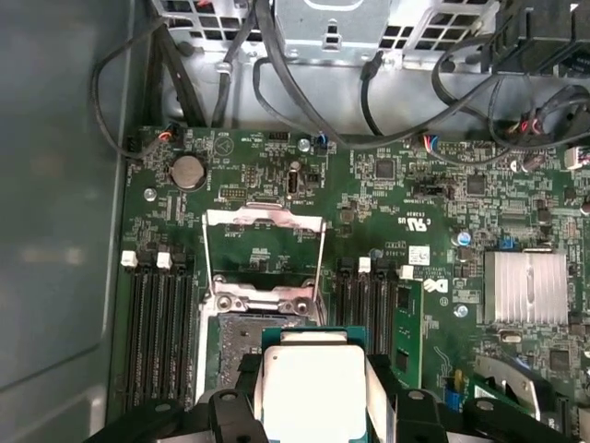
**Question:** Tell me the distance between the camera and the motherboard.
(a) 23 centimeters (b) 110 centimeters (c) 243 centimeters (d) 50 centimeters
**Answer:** a

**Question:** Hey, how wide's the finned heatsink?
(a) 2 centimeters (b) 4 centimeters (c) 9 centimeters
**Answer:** b

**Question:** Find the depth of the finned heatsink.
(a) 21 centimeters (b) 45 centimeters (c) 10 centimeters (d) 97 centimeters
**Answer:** a

